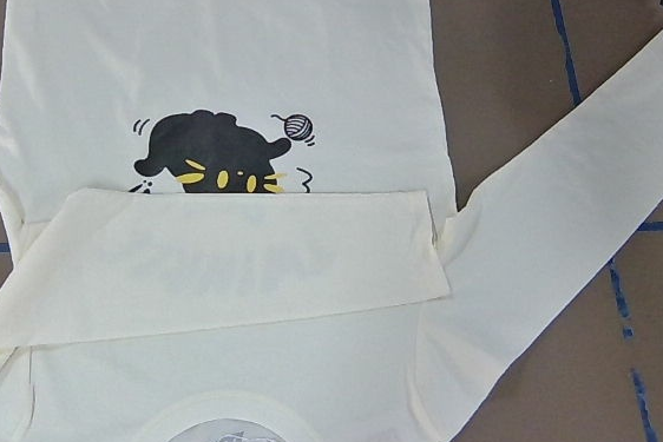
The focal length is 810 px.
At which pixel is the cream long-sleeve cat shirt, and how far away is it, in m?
(257, 278), 0.812 m
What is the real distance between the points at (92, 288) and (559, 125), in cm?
52.8
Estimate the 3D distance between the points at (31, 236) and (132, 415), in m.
0.201
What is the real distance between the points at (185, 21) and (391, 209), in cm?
31.7
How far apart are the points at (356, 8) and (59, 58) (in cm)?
34.7
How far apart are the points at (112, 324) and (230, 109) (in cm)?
25.7
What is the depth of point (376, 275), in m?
0.818
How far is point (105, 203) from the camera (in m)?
0.823
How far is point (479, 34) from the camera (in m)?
0.957
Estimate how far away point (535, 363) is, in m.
0.796
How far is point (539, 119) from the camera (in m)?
0.910
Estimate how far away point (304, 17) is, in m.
0.947
